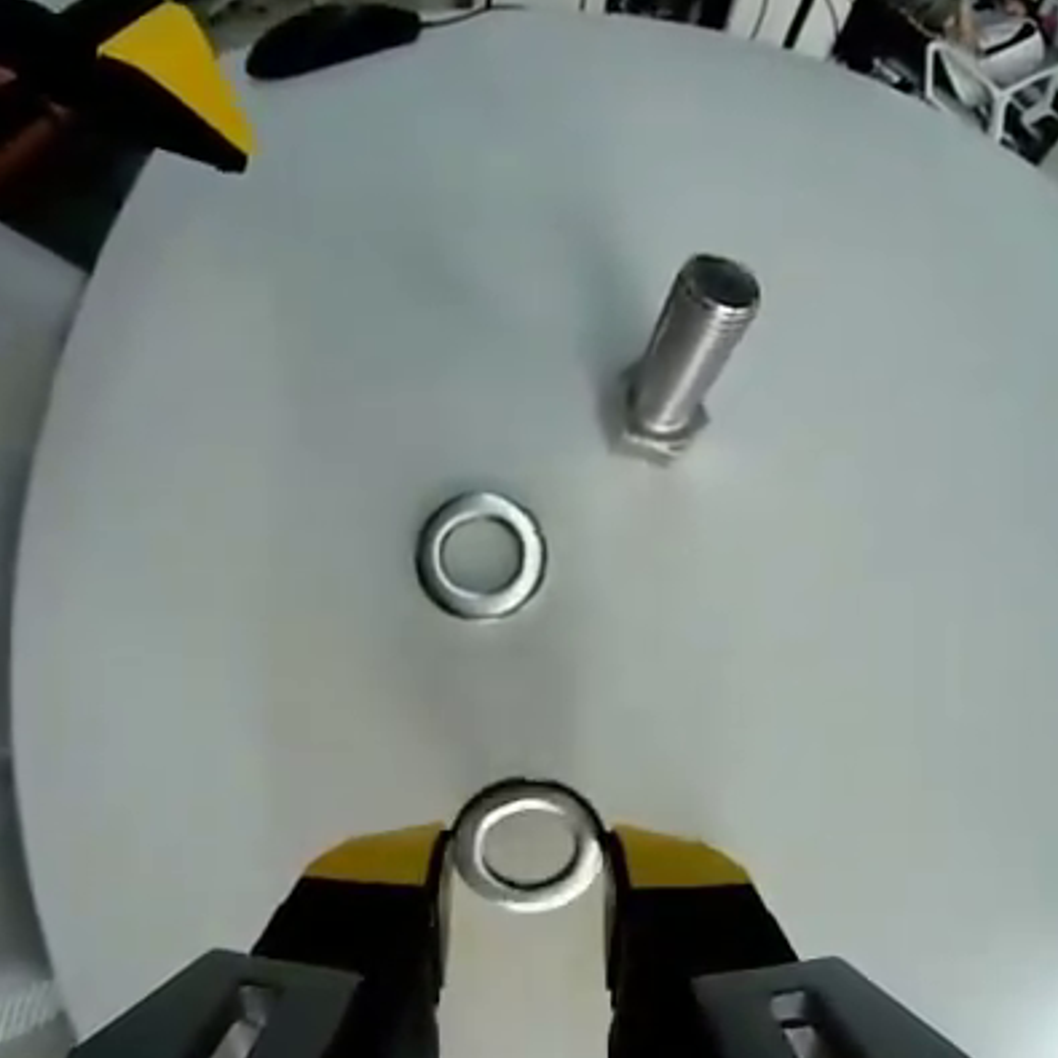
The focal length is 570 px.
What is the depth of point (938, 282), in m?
0.191
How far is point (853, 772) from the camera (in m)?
0.142
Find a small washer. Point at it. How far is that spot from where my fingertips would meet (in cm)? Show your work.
Where the fingertips would meet: pixel (521, 843), depth ≈ 12.5 cm
Small washer: pixel (472, 507), depth ≈ 15.6 cm
Forward = object depth - fingertip depth = 15.6 - 12.5 = 3.1 cm
Right of the fingertips ≈ -1.3 cm
Down from the fingertips ≈ -8.3 cm
Distance = √(forward² + right² + down²) = √(3.1² + (-1.3)² + (-8.3)²) = 9.0 cm
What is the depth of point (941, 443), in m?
0.169
